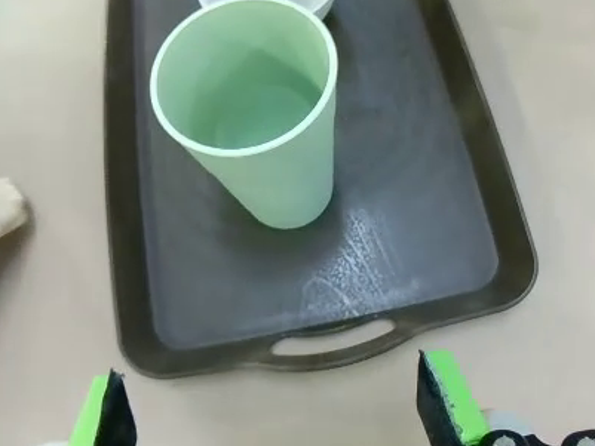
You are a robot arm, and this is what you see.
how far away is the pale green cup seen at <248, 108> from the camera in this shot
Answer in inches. 12.7
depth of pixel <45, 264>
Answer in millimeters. 402
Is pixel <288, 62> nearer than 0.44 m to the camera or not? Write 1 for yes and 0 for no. 1
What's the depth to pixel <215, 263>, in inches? 15.1
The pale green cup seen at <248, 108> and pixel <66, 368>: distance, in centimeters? 23.8
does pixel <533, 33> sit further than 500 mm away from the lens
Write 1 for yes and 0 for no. 0
